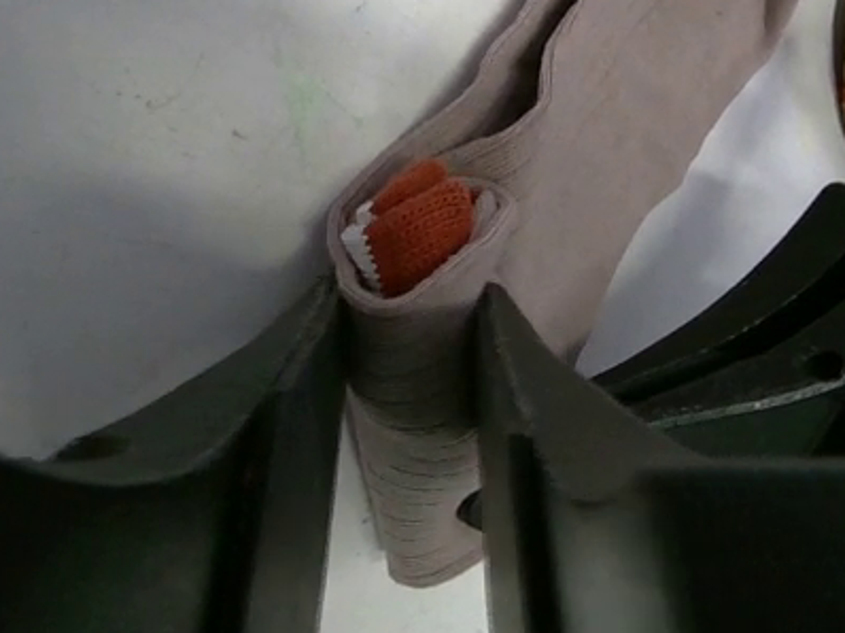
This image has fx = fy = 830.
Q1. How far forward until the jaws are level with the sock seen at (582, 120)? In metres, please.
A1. The sock seen at (582, 120) is 0.055 m ahead.

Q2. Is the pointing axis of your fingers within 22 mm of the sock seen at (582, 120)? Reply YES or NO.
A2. NO.

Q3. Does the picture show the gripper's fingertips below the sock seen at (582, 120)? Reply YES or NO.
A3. YES.

